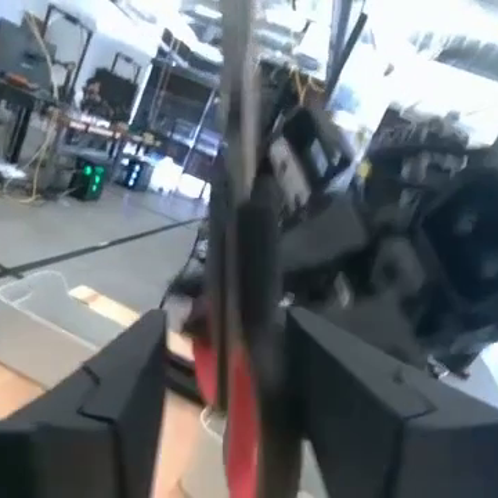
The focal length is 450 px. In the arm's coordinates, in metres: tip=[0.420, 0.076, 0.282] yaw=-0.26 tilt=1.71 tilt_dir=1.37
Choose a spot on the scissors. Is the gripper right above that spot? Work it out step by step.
Scissors: pixel (234, 263)
Spot straight below the gripper: (228, 331)
Gap right in the image ≈ -0.007 m
Gap up in the image ≈ -0.009 m (measured in the arm's xy plane; from this camera angle, the point appears above the landing spot)
Image right, in the arm's axes = (cos(yaw), sin(yaw)) = (cos(-0.26), sin(-0.26)) = (0.966, -0.257)
Image up, in the arm's axes = (-sin(yaw), cos(yaw)) = (0.257, 0.966)
Move = gap right · image right + gap up · image up = -0.007 · (0.966, -0.257) + (-0.009) · (0.257, 0.966) = (-0.009, -0.007) m
New position = tip + move = (0.420, 0.076) + (-0.009, -0.007) = (0.411, 0.069) m
Distance to move = √((-0.009)² + (-0.007)²) = 0.011 m
Lined up (within 0.02 m)? 0.011 < 0.02, so yes
